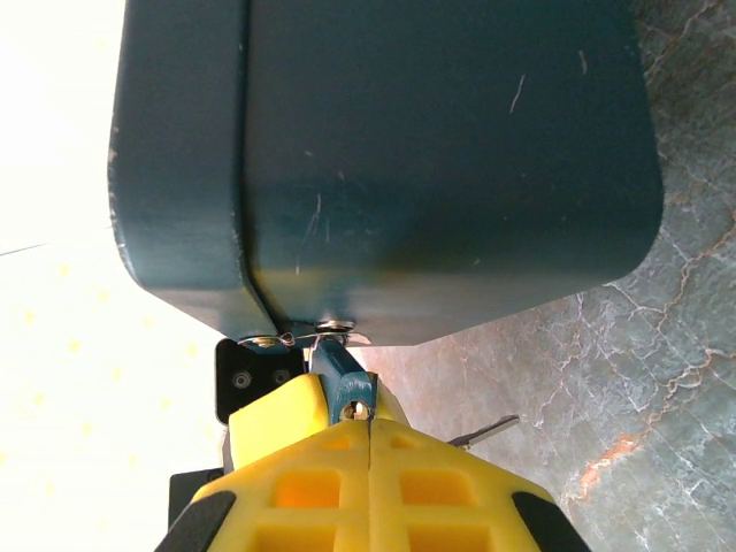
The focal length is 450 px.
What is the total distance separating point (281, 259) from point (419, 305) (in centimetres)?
3.7

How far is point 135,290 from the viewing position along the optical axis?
2.599ft

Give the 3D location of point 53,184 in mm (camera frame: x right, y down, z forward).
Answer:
(-494, -136, 689)

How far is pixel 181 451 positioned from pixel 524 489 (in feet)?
2.509

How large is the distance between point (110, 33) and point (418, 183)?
59.9cm

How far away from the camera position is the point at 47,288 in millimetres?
778

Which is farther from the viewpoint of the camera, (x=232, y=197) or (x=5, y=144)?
(x=5, y=144)

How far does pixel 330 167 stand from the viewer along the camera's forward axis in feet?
0.198

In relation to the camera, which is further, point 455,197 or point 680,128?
point 680,128

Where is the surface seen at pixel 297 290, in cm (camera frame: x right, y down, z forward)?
(-1.3, 0.3, 7.8)

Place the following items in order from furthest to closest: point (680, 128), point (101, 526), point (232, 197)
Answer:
point (101, 526), point (680, 128), point (232, 197)

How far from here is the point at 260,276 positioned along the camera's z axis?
68 mm

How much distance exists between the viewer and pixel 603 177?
63 mm

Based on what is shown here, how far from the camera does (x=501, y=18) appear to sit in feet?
0.221

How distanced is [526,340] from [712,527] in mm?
84

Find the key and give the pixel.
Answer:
(484, 430)

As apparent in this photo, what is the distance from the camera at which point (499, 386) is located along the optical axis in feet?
0.763

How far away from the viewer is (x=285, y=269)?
6.7cm
